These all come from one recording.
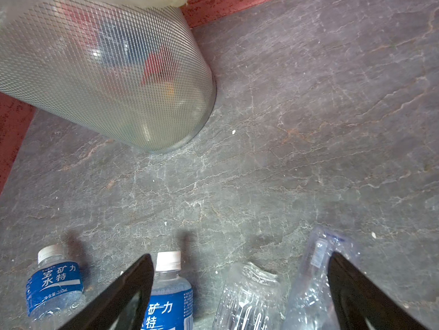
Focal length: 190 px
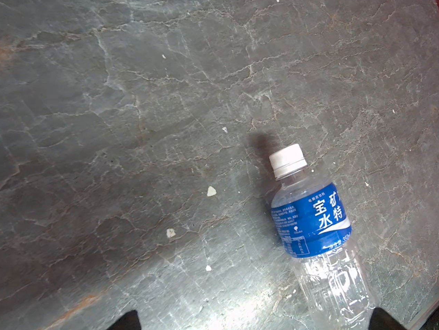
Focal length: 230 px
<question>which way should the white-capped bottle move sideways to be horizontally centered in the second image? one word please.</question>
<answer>left</answer>
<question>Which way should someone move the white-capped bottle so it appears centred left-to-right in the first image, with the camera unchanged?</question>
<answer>right</answer>
